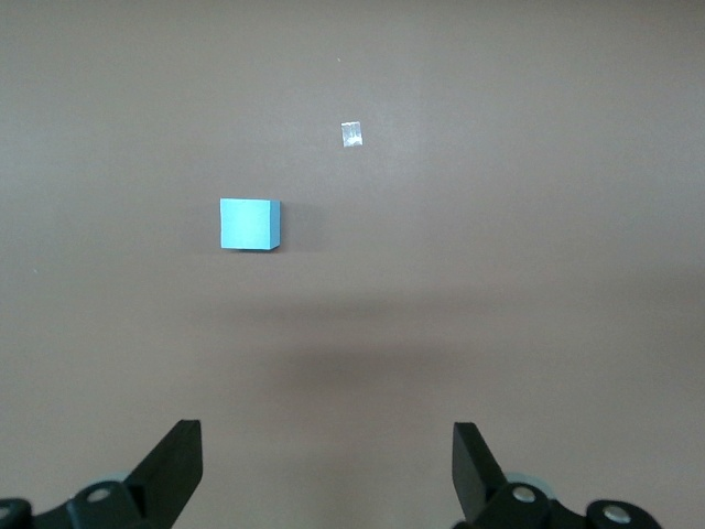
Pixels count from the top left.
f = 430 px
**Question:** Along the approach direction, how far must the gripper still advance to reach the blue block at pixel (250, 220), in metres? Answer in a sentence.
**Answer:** Depth-wise, along the approach, the blue block at pixel (250, 220) lies in front of the fingers by 0.373 metres.

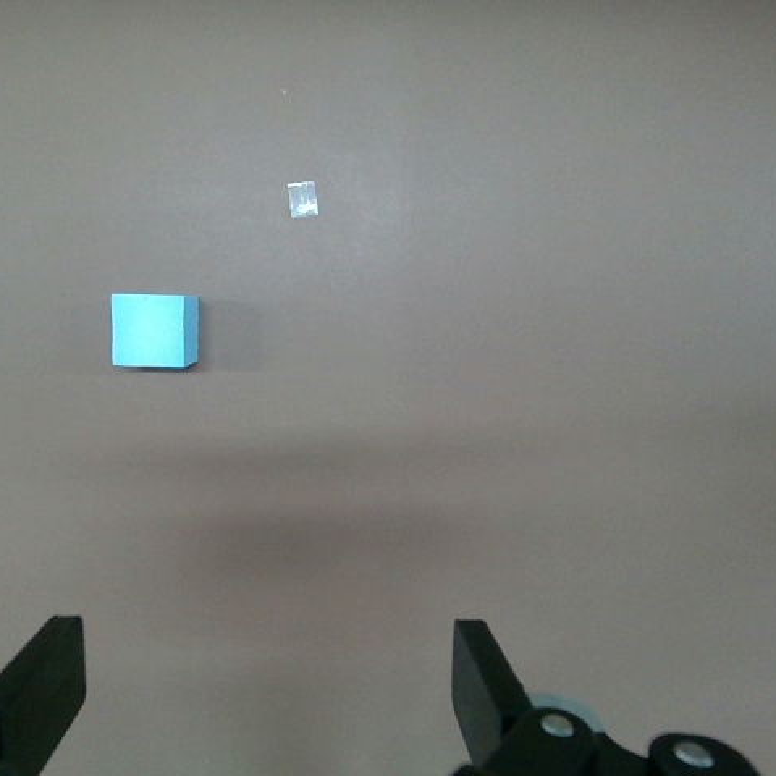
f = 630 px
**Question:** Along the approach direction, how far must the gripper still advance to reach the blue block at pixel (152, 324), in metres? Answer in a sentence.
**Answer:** Depth-wise, along the approach, the blue block at pixel (152, 324) lies in front of the fingers by 0.376 metres.

